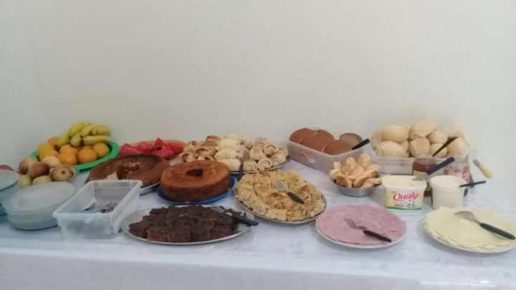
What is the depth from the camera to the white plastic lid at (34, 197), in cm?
102.5
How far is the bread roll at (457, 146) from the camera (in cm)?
115.4
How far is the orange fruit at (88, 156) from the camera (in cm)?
135.8
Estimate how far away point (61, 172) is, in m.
1.22
